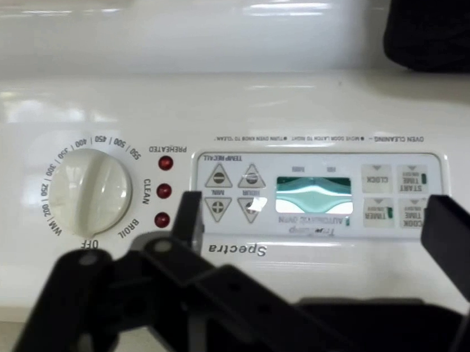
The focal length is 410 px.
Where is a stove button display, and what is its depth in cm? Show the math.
Location: (320, 195)
Endpoints: (276, 195), (351, 195)
Span in pixels = 351 - 276 = 75 px
Actual span ≈ 4.4 cm
Distance = focal length · actual span / span in pixels = 410 · 4.4 / 75 = 24.1 cm
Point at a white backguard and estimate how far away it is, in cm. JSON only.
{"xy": [232, 111], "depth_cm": 26.1}
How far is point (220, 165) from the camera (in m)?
0.255
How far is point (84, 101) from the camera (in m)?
0.271
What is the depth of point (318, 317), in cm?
8.9
